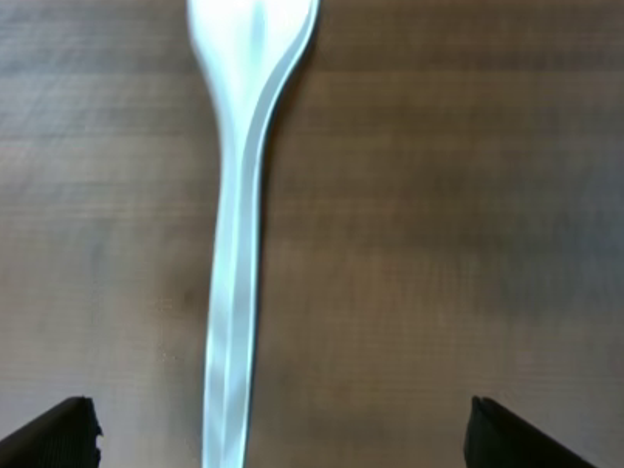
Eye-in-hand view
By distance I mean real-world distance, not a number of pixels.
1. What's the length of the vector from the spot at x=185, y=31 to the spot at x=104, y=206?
4.3 centimetres
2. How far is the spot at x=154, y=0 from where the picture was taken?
10.6 centimetres
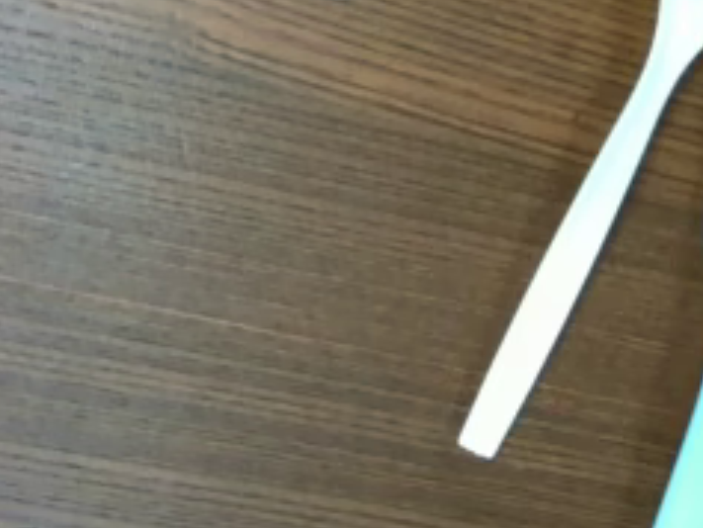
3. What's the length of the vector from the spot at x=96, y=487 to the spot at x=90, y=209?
6.2 centimetres
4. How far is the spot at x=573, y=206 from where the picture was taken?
22.0 centimetres
